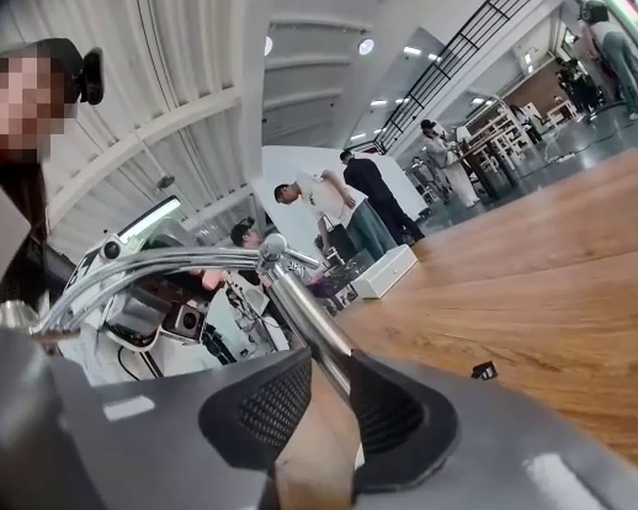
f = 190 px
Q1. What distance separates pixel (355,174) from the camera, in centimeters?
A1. 210.3 centimeters

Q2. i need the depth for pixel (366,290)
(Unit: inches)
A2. 26.4 inches

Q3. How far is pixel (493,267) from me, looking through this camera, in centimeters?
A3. 30.2 centimeters

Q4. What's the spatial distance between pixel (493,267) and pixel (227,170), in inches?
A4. 123.1 inches

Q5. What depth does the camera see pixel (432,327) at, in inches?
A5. 12.0 inches

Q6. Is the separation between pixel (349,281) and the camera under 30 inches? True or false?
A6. False

